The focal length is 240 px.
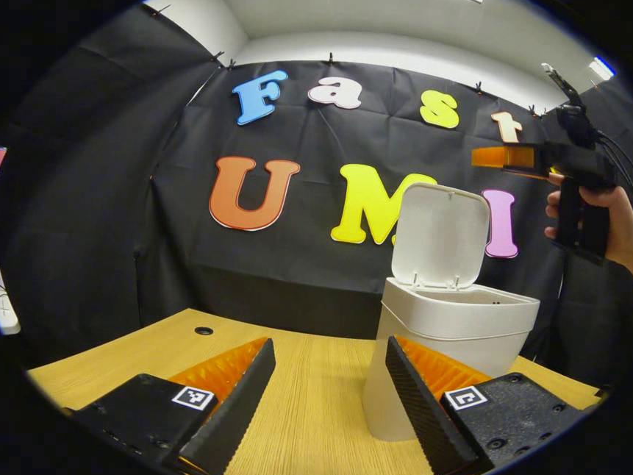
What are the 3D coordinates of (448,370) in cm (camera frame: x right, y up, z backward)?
(6.4, -7.6, -8.6)

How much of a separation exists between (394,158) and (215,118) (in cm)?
71.2

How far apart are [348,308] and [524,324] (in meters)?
0.538

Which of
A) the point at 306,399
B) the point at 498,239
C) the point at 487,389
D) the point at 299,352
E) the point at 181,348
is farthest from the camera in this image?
the point at 498,239

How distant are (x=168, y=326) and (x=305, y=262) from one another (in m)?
0.457

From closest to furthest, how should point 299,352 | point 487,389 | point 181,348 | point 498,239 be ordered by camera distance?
point 487,389
point 181,348
point 299,352
point 498,239

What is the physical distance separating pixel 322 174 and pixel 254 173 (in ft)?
0.759

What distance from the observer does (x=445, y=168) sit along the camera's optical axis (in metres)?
0.756

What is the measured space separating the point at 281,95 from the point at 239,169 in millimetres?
412

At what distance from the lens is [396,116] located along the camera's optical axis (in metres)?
0.770

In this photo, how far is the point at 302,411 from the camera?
288mm

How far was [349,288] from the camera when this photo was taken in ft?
2.236

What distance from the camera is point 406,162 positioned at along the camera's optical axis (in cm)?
74.8

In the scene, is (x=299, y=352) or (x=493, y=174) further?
(x=493, y=174)

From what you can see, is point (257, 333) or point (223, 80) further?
point (223, 80)

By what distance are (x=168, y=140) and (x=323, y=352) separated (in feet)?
3.157

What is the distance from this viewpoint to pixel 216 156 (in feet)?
2.479

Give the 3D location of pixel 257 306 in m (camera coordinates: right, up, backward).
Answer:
(-0.185, -0.240, -0.685)

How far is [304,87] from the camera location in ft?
2.618

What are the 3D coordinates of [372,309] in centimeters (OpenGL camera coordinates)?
(17.0, -25.1, -67.8)

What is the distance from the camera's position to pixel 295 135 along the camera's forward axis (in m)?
0.773

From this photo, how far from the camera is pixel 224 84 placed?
781 mm

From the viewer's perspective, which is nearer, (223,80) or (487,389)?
(487,389)
